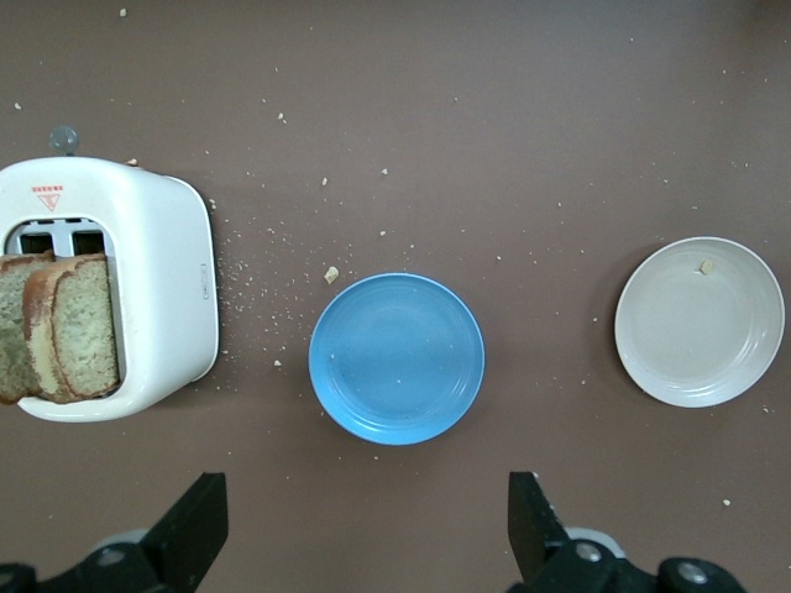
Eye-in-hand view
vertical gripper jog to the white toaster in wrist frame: 119 mm up.
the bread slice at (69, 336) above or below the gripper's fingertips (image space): Above.
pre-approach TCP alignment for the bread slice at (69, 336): 228 mm left, 21 mm up.
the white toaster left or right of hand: Left.
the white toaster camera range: 381 mm.
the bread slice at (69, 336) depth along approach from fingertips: 180 mm.
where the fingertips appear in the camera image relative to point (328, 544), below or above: Above.
